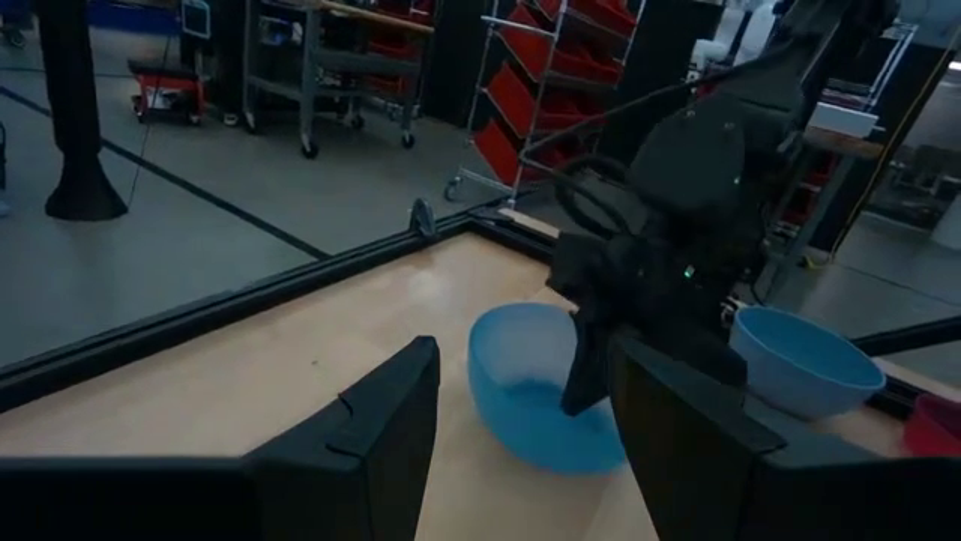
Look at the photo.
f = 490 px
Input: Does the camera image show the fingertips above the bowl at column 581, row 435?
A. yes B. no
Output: A. yes
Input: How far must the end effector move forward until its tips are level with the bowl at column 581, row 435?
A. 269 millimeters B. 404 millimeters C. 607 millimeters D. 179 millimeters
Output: D. 179 millimeters
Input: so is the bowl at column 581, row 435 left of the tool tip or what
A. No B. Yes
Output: A. No
